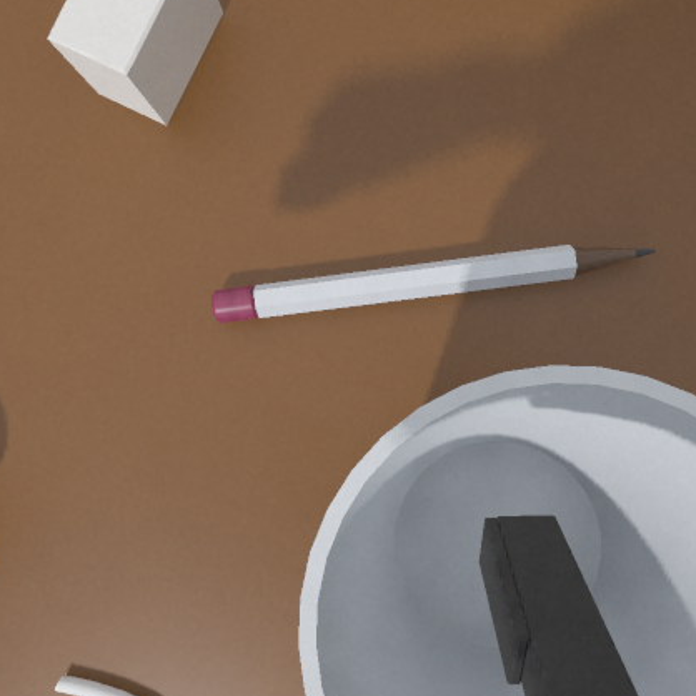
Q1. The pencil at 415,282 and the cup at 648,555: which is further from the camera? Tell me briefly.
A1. Looks like the pencil.

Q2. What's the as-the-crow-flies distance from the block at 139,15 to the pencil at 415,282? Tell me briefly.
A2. Around 10.0 cm, point to point.

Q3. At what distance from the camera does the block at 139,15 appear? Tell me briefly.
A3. Maybe 17.9 cm.

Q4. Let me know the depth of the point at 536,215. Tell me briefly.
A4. It's roughly 20.1 cm from the lens.

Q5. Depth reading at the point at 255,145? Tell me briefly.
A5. 20.8 cm from the camera.

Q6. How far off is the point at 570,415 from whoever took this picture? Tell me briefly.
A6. The point at 570,415 sits about 14.2 cm away.

